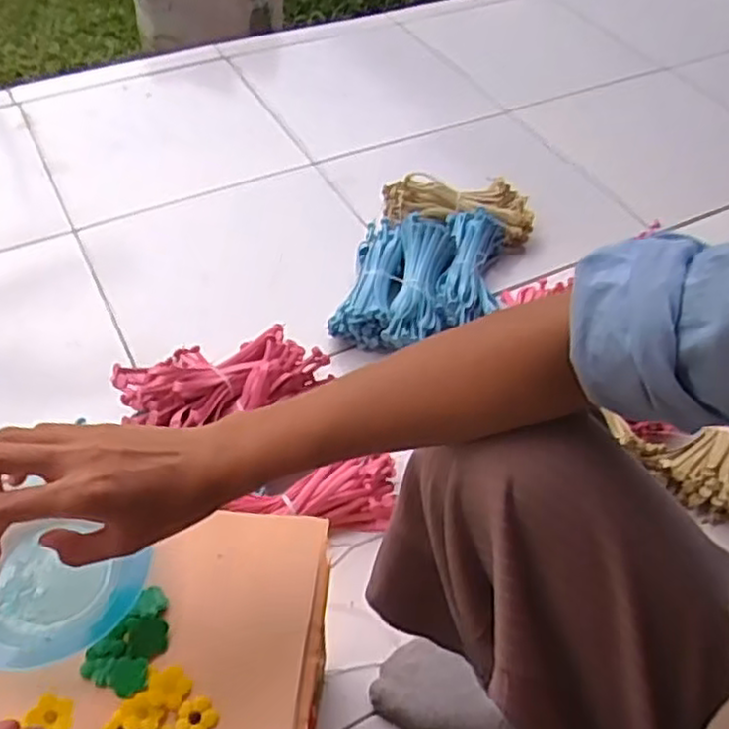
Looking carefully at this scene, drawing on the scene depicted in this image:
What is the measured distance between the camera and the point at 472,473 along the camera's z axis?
0.366 m

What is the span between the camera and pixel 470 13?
1458mm

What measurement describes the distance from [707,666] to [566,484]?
12.8 centimetres

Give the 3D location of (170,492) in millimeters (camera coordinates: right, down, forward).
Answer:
(-101, 67, 365)

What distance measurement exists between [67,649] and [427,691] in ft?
1.112

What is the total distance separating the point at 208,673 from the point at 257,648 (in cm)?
3.2

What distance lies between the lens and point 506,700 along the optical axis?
362 mm

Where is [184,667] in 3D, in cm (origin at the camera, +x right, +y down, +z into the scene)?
(-10.7, 18.1, 41.8)

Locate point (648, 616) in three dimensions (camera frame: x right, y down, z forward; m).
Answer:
(0.146, 0.129, 0.361)

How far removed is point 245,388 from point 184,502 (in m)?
0.401

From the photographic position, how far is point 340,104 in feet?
4.836

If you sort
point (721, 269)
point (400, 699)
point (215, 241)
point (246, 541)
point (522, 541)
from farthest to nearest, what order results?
point (215, 241) > point (400, 699) > point (246, 541) > point (522, 541) > point (721, 269)

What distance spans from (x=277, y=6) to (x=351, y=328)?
49.05 inches

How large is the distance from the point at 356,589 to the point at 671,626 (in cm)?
38.2

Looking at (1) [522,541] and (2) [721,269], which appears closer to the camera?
(2) [721,269]

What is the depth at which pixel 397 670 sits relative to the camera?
2.113ft

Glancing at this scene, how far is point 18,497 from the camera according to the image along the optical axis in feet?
1.128

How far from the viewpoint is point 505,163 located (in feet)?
4.044

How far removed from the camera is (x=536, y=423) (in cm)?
36.4

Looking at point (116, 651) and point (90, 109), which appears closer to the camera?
point (116, 651)

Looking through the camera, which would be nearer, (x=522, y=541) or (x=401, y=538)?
(x=522, y=541)

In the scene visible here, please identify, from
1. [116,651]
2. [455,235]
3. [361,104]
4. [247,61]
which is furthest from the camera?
[361,104]

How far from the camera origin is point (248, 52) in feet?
4.429
